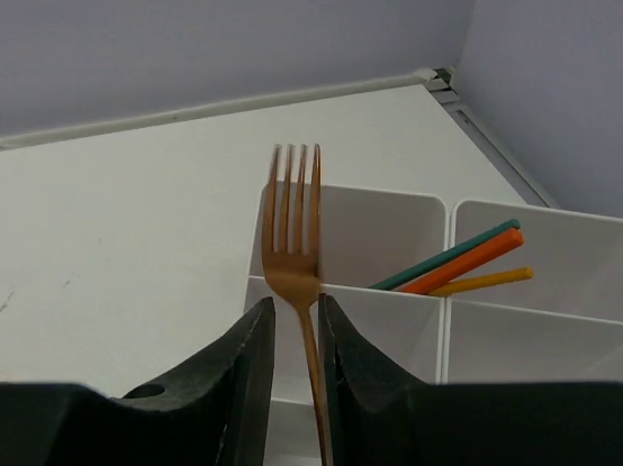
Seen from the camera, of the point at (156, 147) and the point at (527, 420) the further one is the point at (156, 147).
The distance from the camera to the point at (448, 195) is 42.0 centimeters.
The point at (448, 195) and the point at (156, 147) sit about 29.0 centimeters from each other.
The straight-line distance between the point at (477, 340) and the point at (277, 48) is 40.2 centimeters.
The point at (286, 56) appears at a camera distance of 51.2 centimeters.
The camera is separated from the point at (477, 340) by 21.8 centimeters.
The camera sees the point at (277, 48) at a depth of 50.1 centimeters.
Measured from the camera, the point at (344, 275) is 25.9 centimeters away.
